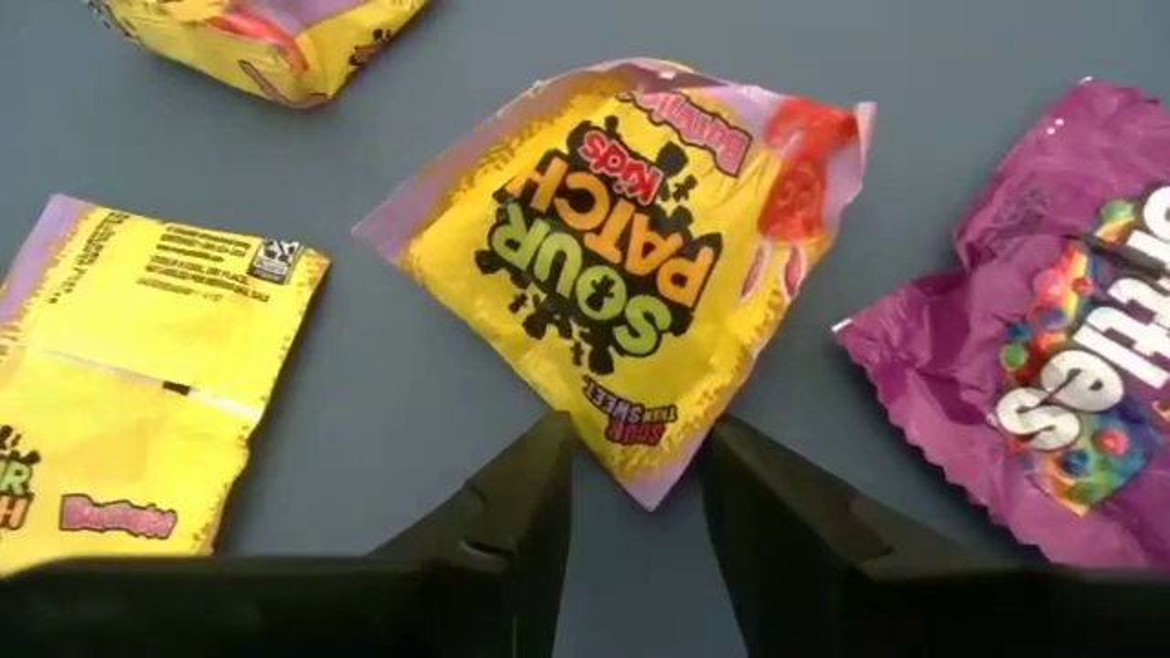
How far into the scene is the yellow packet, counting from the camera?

9.4 cm

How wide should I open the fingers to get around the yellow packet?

6.2 cm

